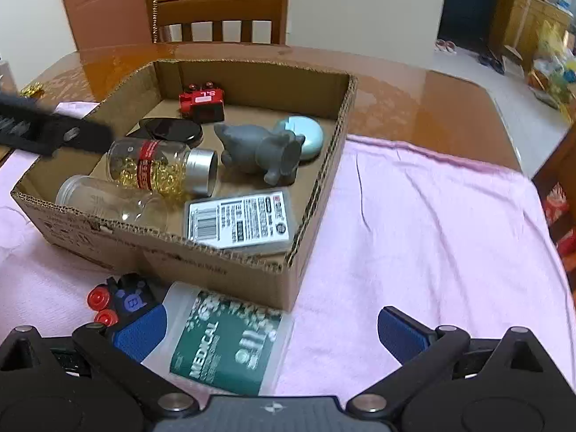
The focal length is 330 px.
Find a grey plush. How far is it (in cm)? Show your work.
Location: (251, 148)
Edge pixels: (224, 149), (299, 160)
Size in pixels = sqrt((299 - 224)**2 + (160 - 149)**2) = 76 px
Physical size ~ 6.4 cm
Distance from the camera = focal length * physical size / size in pixels = 330 * 6.4 / 76 = 27.8 cm
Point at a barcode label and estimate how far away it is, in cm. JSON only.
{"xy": [207, 228], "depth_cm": 25.0}
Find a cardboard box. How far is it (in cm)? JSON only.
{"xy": [263, 92], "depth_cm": 35.4}
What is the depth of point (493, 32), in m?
2.493
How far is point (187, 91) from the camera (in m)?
0.351
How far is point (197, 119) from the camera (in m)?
0.349
